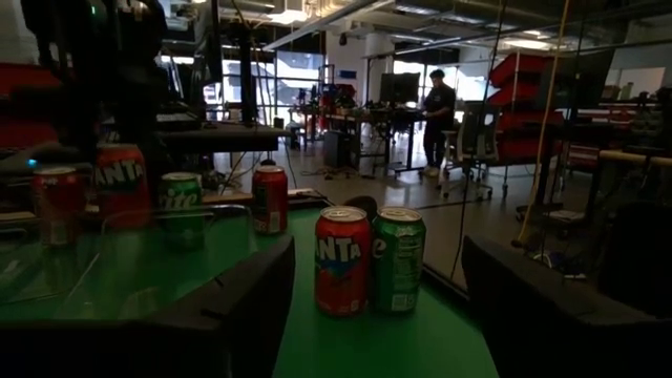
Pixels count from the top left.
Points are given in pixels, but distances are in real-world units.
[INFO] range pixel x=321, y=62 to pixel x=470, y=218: 342 cm.
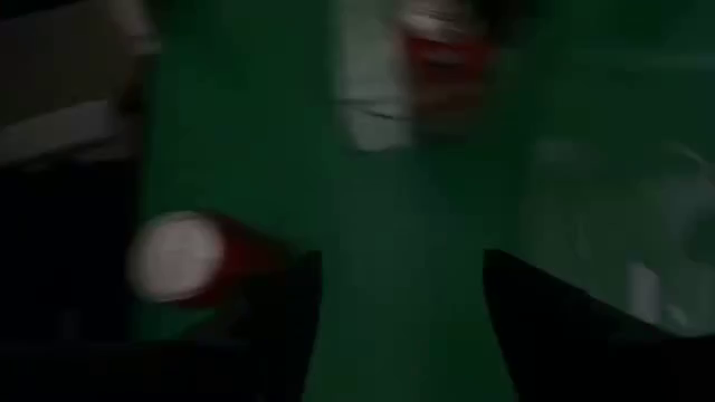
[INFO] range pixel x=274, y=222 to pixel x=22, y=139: 36 cm.
